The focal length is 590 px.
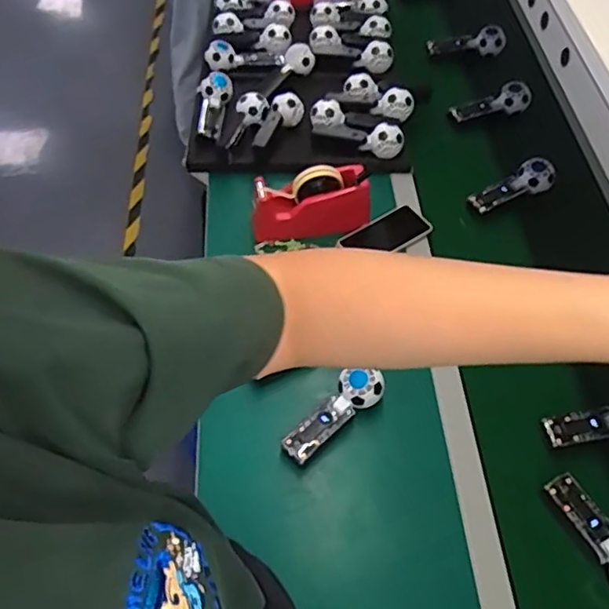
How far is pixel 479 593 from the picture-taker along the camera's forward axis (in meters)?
0.75

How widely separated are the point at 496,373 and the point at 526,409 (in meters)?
0.07

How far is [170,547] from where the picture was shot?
0.28 meters

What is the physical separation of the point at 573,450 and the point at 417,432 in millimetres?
218

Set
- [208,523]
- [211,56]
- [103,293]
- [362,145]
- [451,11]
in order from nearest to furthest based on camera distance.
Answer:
[103,293], [208,523], [362,145], [211,56], [451,11]

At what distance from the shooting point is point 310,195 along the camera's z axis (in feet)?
3.33

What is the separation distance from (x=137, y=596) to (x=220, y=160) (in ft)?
3.26

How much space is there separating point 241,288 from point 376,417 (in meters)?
0.58

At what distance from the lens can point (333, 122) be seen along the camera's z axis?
46.41 inches

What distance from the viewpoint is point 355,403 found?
0.83 m

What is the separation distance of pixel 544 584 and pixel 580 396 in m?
0.26

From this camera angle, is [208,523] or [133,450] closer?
[133,450]

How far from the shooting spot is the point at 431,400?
0.85 metres

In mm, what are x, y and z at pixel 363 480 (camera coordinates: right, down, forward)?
(82, 243, 817)

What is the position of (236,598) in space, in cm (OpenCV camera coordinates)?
(-4.2, 18.2, 36.7)

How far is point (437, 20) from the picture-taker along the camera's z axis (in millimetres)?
1511

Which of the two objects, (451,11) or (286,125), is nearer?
(286,125)

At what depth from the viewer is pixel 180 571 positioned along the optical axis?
281 millimetres

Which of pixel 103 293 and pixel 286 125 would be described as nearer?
pixel 103 293

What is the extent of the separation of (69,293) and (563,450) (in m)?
0.77

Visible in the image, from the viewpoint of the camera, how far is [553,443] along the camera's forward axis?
835 mm

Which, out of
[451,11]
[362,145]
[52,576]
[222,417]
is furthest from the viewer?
[451,11]

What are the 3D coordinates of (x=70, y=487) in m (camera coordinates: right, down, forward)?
(-0.091, 0.071, 0.230)
